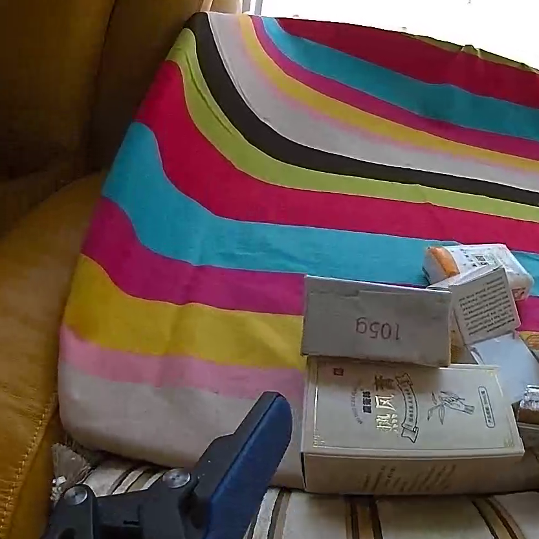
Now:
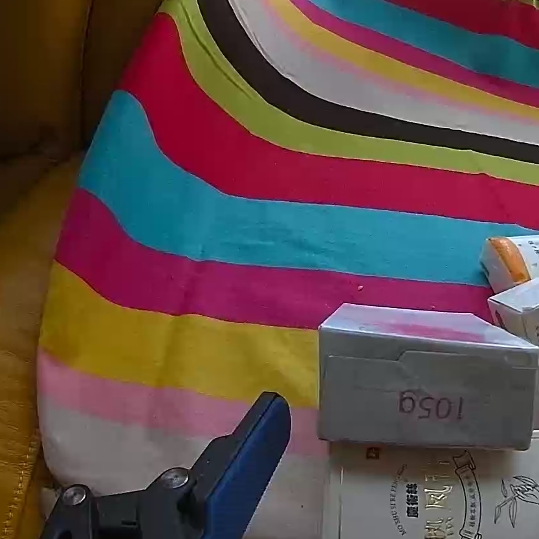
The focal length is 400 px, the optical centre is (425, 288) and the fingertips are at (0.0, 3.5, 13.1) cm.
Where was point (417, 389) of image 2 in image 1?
[368, 317]
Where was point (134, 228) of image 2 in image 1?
[145, 235]
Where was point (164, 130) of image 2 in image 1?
[169, 158]
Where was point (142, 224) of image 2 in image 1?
[152, 232]
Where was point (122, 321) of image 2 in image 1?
[135, 307]
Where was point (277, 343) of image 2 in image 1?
[262, 324]
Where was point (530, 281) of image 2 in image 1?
[459, 275]
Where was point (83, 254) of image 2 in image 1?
[105, 252]
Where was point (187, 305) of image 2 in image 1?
[189, 297]
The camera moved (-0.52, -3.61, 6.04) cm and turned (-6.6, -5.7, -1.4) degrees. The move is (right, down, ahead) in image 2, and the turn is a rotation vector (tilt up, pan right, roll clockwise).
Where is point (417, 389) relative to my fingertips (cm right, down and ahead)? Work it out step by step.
Match in image 1: (368, 317)
Lens distortion: small
Without the rotation = (368, 317) rotated by (6.6, 5.7, 1.4) degrees = (408, 270)
Shift in y = 270 - 389 = -119 px
Pixels from centre = 270 - 288 = -18 px
Depth = (focal length × move down - pixels from centre × move ahead) / shift = (400 × (-3.61) - (-18) × 6.04) / (-119) = (-1444 - (-108.72)) / (-119) = -1335.28 / (-119) = 11.2 cm
Right of the camera = (x - centre x) × depth / focal length = (417 - 425) × 11.2 / 400 = -0.2 cm
Down from the camera = (y - centre y) × depth / focal length = (389 - 288) × 11.2 / 400 = 2.8 cm
Offset = (right, down, depth) - fingertips = (-0.2, 2.8, 11.2) - (0.0, 3.5, 13.1) = (-0.2, -0.7, -1.9) cm
Would the fingertips close on that exact spot? maybe
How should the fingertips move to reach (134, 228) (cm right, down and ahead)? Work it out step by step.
Match in image 1: (145, 235)
Lens distortion: noticeable, but triangulation still works here
Without the rotation = (145, 235) rotated by (6.6, 5.7, 1.4) degrees = (197, 186)
Shift in x = 197 - 134 = 63 px
Pixels from centre = 197 - 425 = -228 px
Depth = (focal length × move right - pixels from centre × move ahead) / shift = (400 × (-0.52) - (-228) × 6.04) / 63 = (-208 - (-1377.12)) / 63 = 1169.12 / 63 = 18.6 cm
Right of the camera ≈ -17.0 cm
Down from the camera ≈ -3.5 cm
Offset = (right, down, depth) - fingertips = (-17.0, -3.5, 18.6) - (0.0, 3.5, 13.1) = (-17.0, -7.0, 5.5) cm
Would the fingertips close on that exact spot? no
